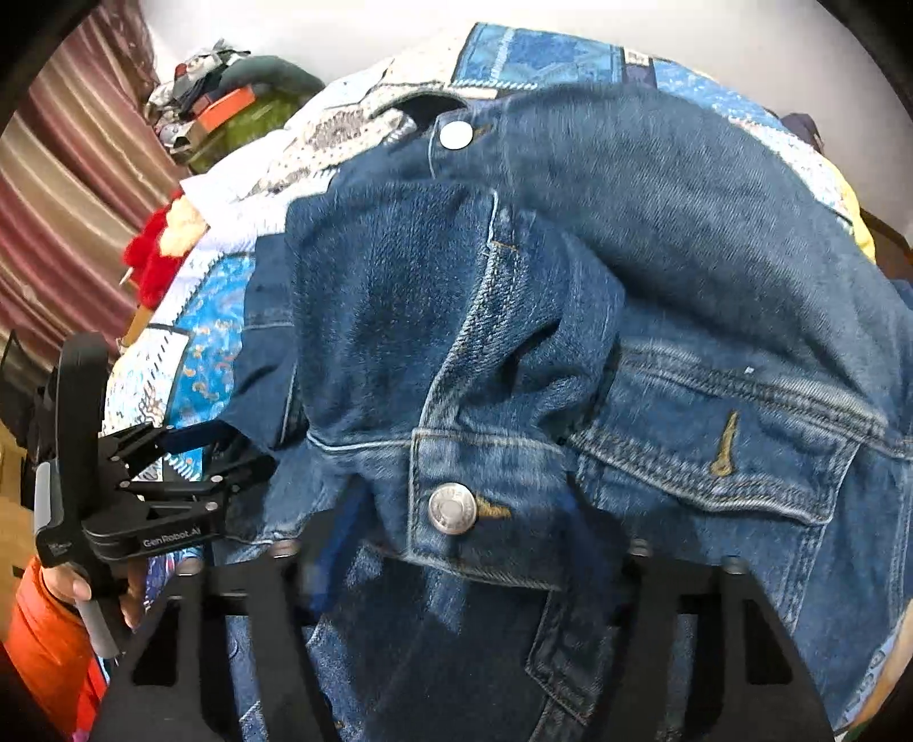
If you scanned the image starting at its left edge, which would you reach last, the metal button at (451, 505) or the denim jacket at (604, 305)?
the denim jacket
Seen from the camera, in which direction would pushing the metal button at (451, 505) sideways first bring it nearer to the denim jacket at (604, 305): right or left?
right
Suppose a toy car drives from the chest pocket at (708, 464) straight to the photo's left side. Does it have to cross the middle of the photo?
yes
